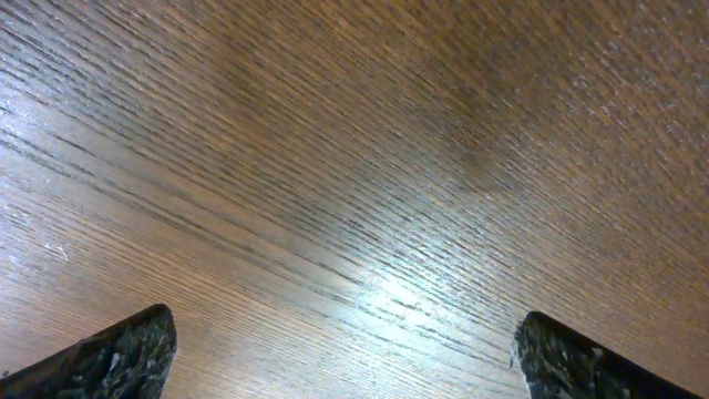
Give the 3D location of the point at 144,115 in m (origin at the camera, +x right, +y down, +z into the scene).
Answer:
(-0.057, -0.023, 0.097)

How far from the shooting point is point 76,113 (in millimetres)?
96

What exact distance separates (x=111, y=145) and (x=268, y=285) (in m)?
0.066

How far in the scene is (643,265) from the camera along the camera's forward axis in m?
0.125

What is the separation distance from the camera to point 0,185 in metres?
0.108

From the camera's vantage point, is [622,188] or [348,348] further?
[348,348]

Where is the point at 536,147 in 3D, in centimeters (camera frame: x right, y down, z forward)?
(5.1, -1.5, 10.1)

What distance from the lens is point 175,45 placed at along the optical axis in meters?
0.088

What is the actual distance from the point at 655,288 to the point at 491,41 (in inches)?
4.47

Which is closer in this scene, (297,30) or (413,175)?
(297,30)

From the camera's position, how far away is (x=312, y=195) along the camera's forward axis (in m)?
0.110

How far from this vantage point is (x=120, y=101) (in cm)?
9.5

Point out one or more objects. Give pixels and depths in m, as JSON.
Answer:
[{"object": "table", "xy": [388, 290], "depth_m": 0.131}]

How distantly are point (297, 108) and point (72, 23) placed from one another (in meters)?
0.056

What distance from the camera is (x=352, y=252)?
12.2 centimetres

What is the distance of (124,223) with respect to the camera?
11.5 centimetres

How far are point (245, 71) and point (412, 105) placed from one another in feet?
0.144

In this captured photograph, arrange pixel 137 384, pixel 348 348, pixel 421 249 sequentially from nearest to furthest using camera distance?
pixel 137 384 < pixel 421 249 < pixel 348 348
